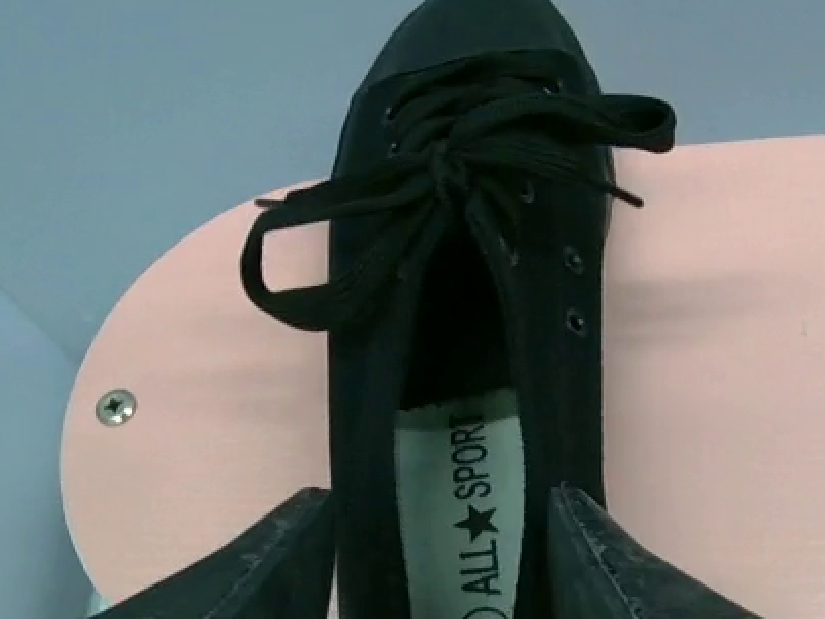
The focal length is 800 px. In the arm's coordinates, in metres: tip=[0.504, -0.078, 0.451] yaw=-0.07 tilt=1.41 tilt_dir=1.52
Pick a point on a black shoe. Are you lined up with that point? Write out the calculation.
Black shoe: pixel (472, 187)
Going straight down, the gripper lands at: (467, 588)
Error right in the image ≈ 0.006 m
Error up in the image ≈ 0.087 m
Image right, in the arm's axes = (cos(yaw), sin(yaw)) = (cos(-0.07), sin(-0.07)) = (0.998, -0.070)
Image up, in the arm's axes = (-sin(yaw), cos(yaw)) = (0.070, 0.998)
Move = error right · image right + error up · image up = 0.006 · (0.998, -0.070) + 0.087 · (0.070, 0.998) = (0.012, 0.086) m
New position = tip + move = (0.504, -0.078) + (0.012, 0.086) = (0.516, 0.008) m
Length of the move = √(0.012² + 0.086²) = 0.087 m
Lined up (within 0.02 m)? 0.087 ≥ 0.02, so no
